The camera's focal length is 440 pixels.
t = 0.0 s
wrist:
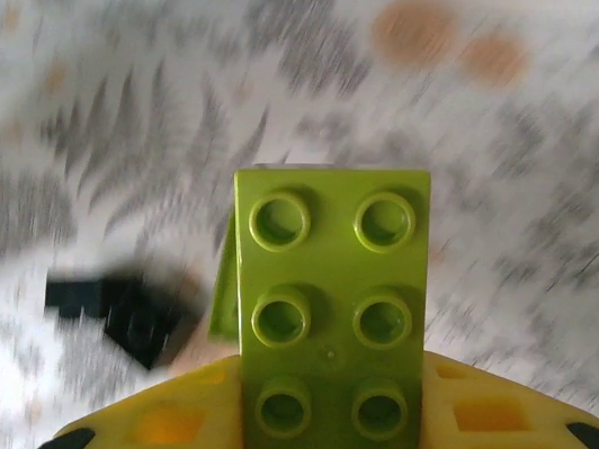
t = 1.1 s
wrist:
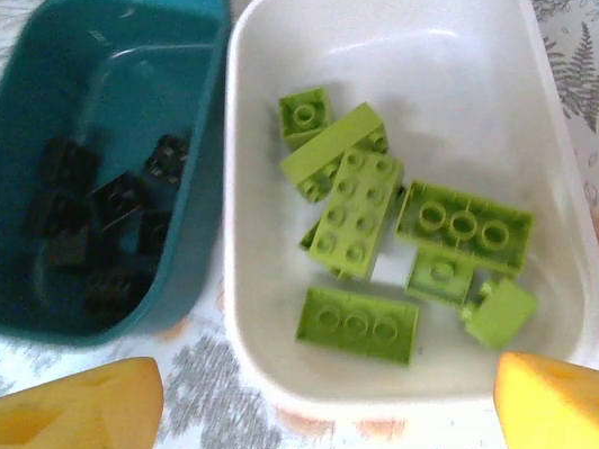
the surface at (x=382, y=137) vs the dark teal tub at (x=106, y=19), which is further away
The dark teal tub at (x=106, y=19).
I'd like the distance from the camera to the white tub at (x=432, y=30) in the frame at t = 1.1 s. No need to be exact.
Approximately 28 centimetres.
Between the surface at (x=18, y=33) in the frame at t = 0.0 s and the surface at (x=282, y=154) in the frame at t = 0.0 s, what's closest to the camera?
The surface at (x=282, y=154) in the frame at t = 0.0 s.
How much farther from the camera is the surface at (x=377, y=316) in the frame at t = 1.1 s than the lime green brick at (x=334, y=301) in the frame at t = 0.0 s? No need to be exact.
16 centimetres.
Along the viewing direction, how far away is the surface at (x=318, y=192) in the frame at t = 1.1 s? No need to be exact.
Approximately 26 centimetres.
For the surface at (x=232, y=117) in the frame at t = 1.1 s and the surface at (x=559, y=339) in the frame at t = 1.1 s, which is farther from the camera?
The surface at (x=232, y=117) in the frame at t = 1.1 s.
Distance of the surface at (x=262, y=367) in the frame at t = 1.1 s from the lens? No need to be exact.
Approximately 20 centimetres.
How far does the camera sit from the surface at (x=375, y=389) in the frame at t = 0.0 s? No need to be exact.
Approximately 7 centimetres.
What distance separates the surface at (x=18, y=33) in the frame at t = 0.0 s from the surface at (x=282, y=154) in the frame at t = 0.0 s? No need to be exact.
Approximately 20 centimetres.
